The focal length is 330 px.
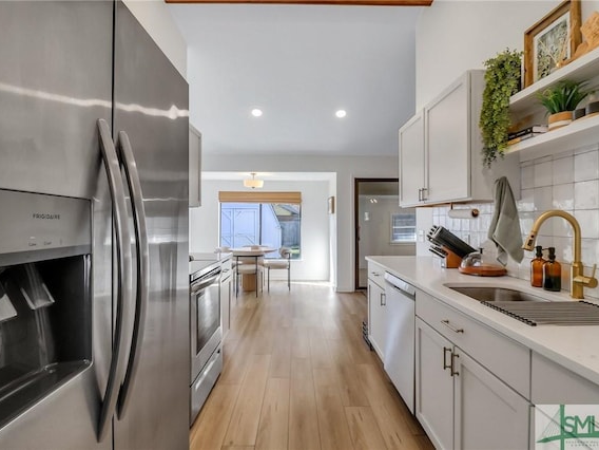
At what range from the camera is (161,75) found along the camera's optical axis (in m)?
1.05

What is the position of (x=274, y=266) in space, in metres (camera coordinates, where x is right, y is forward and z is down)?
(-0.46, 6.12, 0.79)

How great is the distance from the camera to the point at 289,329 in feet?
12.2

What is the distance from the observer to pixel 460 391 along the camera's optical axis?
1301 millimetres

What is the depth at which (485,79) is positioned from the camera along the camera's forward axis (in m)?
1.71

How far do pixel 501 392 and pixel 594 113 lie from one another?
1.03m

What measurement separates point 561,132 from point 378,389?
1946 millimetres

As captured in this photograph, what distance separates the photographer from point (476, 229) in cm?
222

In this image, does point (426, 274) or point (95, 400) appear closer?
point (95, 400)

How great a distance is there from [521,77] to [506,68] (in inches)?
3.5

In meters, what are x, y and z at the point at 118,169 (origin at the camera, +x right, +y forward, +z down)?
(-0.41, 0.74, -0.12)

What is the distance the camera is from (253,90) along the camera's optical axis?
4.13m

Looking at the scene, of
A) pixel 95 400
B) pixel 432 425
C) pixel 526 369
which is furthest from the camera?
pixel 432 425

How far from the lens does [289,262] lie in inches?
251

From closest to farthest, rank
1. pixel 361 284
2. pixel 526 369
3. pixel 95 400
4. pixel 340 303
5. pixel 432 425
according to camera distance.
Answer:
pixel 95 400 < pixel 526 369 < pixel 432 425 < pixel 340 303 < pixel 361 284

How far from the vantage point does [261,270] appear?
5952mm

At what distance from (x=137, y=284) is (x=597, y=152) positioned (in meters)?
1.76

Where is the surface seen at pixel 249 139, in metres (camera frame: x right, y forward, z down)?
(-0.80, 5.24, -1.36)

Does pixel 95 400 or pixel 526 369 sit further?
pixel 526 369

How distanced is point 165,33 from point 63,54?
2.48m

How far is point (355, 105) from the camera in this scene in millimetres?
4431

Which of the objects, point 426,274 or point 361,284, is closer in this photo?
point 426,274

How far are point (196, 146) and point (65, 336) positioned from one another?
2.39 m
